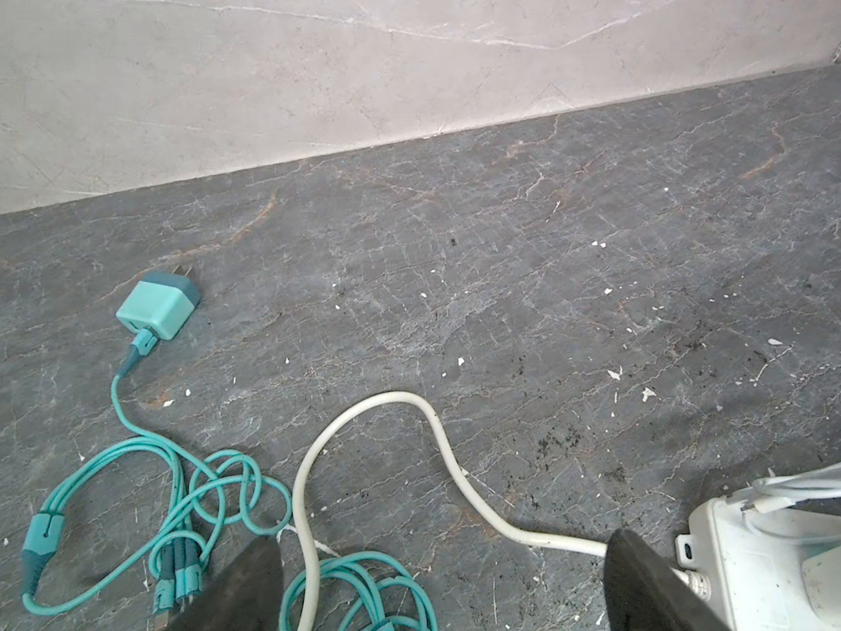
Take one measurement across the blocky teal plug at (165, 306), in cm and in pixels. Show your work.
Actual size ≈ 4.6 cm
Edge pixels: (136, 285), (185, 321)
Size in the image = √((185 - 136)² + (321 - 285)²) = 61 px
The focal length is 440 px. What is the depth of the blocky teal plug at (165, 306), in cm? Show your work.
Depth = focal length × actual size / size in the image = 440 × 4.6 / 61 = 33.2 cm
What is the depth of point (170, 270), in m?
0.402
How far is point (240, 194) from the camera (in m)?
0.465
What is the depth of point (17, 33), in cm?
38.6
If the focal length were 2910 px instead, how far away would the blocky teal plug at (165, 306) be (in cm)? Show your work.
Depth = focal length × actual size / size in the image = 2910 × 4.6 / 61 = 219.4 cm
